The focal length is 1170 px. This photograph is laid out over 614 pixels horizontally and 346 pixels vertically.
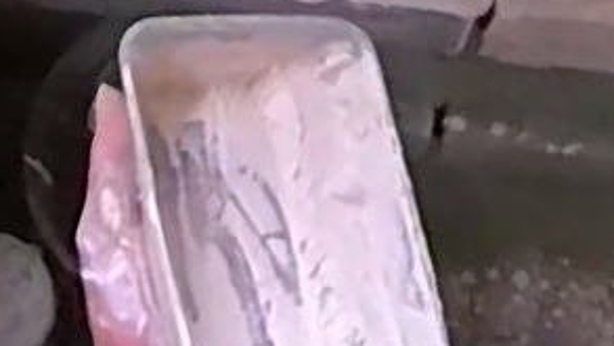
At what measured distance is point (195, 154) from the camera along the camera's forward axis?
19.86 inches

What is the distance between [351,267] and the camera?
1.650ft

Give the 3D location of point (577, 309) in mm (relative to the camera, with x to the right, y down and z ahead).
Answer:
(366, 185, 1589)

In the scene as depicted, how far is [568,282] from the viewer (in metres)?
1.618

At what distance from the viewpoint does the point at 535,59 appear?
0.915m

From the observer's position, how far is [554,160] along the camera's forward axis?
118.0 cm

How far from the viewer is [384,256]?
0.502 m

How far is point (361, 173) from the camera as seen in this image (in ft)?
1.689

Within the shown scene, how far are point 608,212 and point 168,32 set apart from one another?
1340 millimetres

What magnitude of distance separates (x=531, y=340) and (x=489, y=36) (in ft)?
2.589

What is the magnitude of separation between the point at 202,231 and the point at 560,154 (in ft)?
2.405

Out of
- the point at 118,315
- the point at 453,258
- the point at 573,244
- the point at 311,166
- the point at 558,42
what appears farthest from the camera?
the point at 573,244

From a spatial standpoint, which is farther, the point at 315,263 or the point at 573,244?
the point at 573,244

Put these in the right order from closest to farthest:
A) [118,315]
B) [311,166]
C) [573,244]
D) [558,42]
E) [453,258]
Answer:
[118,315] < [311,166] < [558,42] < [453,258] < [573,244]

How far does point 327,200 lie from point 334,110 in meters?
0.041

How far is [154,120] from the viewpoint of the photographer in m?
0.507

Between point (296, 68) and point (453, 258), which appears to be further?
point (453, 258)

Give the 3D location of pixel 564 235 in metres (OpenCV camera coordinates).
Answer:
(0.382, 0.093, 1.741)

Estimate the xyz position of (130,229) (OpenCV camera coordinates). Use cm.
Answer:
(-7.2, 2.3, 47.5)

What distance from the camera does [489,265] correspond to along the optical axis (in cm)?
169.0

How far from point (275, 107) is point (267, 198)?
4.1cm

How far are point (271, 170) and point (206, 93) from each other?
0.045m

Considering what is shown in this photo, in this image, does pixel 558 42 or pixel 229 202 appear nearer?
pixel 229 202
